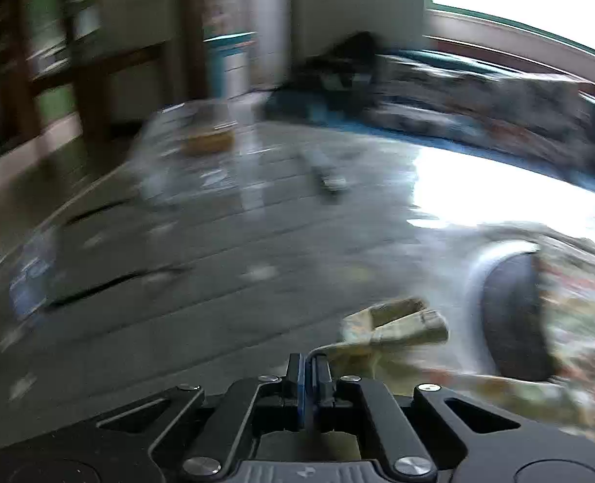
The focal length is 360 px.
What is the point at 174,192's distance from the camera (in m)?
0.39

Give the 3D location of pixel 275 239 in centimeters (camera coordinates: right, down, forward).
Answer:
(-1.9, -0.2, 32.3)

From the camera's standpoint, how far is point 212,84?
2.53 metres

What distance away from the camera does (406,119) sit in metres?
1.56

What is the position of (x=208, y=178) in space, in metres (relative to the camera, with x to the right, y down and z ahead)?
(-0.100, -0.072, 0.396)

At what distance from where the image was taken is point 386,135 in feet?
4.89

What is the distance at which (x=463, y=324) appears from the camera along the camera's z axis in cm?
24.1

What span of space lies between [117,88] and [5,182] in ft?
4.13

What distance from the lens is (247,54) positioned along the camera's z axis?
11.296 ft

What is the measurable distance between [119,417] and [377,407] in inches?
2.51

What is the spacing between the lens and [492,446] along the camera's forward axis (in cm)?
5.6

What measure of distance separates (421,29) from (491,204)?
5.868 feet

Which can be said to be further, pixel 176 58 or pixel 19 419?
pixel 176 58

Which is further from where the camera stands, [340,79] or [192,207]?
[340,79]

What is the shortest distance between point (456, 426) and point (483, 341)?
191 millimetres

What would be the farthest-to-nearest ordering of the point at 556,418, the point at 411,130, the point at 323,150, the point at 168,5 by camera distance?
the point at 168,5 > the point at 411,130 > the point at 323,150 > the point at 556,418

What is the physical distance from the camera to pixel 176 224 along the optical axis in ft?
1.14

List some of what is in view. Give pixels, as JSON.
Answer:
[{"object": "garment", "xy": [403, 327]}]
